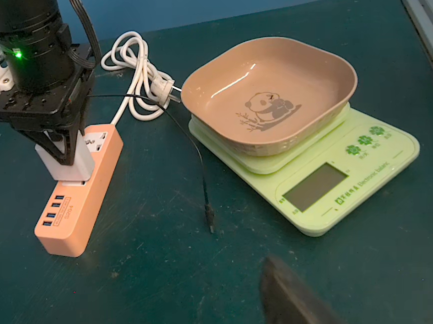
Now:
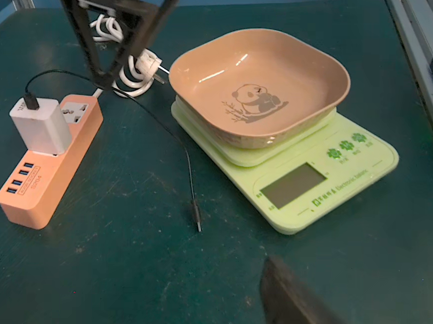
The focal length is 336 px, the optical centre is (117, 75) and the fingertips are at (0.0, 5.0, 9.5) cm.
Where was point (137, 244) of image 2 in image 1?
[169, 262]
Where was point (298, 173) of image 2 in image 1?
[319, 173]
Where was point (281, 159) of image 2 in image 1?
[301, 162]
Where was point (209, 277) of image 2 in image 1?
[242, 287]
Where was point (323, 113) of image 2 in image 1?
[334, 111]
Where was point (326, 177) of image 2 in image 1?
[347, 175]
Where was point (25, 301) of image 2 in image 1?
out of view
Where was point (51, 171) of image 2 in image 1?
[81, 200]
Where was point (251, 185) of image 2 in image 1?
[273, 191]
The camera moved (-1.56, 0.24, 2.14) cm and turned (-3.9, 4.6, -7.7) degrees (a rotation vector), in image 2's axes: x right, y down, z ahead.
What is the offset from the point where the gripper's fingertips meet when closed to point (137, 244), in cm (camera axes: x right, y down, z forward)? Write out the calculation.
Match in image 1: (169, 262)
Lens distortion: small, but non-square pixels can throw off triangulation
Depth by eye ≈ 28.9 cm
Right of the camera ≈ 1.7 cm
Down from the camera ≈ 13.6 cm
From the fingertips = (right, down, depth) - fingertips = (1.7, 13.6, 28.9) - (0.0, 5.0, 9.5) = (1.7, 8.6, 19.4) cm
Would the fingertips close on that exact spot? no
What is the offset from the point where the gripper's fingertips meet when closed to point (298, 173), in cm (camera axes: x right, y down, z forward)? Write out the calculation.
Match in image 1: (319, 173)
Lens distortion: small
Without the rotation = (319, 173) rotated by (3.9, -4.6, 7.7) degrees = (268, 168)
Parallax in x = 268 - 298 = -30 px
Pixels from centre = 268 - 117 = 151 px
Depth = (focal length * move right - pixels from centre * move ahead) / parallax = (336 * (-1.56) - 151 * 2.14) / (-30) = (-524.16 - 323.14) / (-30) = -847.3 / (-30) = 28.2 cm
Right of the camera ≈ 15.2 cm
Down from the camera ≈ 7.6 cm
From the fingertips = (right, down, depth) - fingertips = (15.2, 7.6, 28.2) - (0.0, 5.0, 9.5) = (15.2, 2.6, 18.7) cm
Would the fingertips close on that exact spot? no
